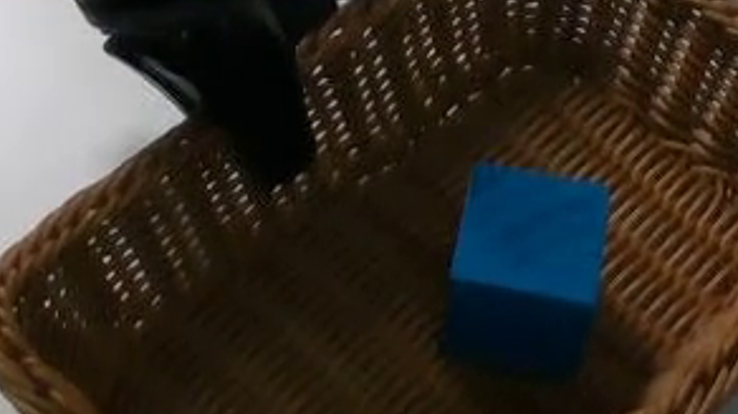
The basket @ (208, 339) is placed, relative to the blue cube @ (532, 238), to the left in this shot.
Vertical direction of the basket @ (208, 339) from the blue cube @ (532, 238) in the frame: down
